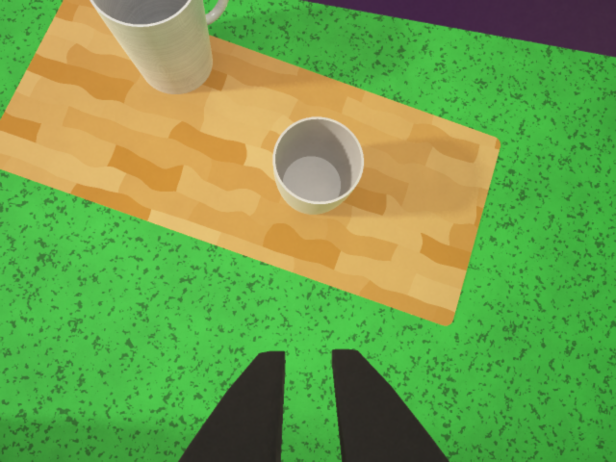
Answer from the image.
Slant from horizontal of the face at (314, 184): 0°
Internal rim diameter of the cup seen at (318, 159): 7.8 cm
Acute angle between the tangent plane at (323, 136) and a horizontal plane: 86°
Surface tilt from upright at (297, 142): 6°
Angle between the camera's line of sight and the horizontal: 79°
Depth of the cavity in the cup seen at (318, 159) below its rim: 7.8 cm
